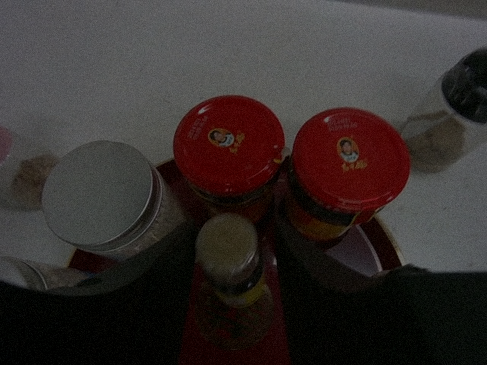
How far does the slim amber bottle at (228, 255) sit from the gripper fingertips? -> about 2.0 centimeters
